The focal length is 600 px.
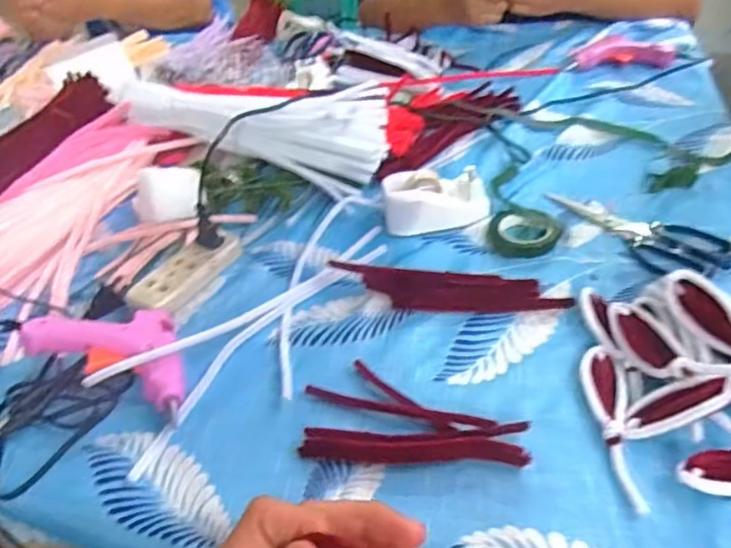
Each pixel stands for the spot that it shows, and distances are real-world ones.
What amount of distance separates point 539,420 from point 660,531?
9.6 cm

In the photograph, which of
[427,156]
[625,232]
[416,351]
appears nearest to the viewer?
[416,351]

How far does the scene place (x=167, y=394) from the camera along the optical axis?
0.438 meters

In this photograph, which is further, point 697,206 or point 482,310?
point 697,206

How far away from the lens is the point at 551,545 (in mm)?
336

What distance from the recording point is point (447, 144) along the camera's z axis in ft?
2.288

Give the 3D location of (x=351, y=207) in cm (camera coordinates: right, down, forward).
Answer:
(-1.4, -6.8, 61.0)

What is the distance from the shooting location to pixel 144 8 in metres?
1.151

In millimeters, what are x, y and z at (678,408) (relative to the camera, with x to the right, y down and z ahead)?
(198, 85, 372)

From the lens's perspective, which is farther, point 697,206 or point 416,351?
point 697,206

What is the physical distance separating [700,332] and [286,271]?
0.344m

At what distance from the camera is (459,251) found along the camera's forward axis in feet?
1.805

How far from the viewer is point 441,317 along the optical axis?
49.2 centimetres

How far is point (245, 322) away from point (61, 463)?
0.533 ft

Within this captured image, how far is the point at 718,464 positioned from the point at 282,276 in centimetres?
37.2

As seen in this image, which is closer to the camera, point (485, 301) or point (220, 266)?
point (485, 301)

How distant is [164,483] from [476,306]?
268 millimetres

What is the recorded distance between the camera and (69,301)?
0.547 metres

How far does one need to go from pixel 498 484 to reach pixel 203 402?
0.219m

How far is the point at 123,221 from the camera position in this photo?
68.3 centimetres

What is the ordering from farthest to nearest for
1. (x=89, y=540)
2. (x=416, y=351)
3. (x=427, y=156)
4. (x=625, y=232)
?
(x=427, y=156) > (x=625, y=232) > (x=416, y=351) > (x=89, y=540)

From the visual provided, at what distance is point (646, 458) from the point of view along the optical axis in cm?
36.8

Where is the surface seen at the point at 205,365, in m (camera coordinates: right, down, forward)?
(-0.125, 0.071, 0.471)
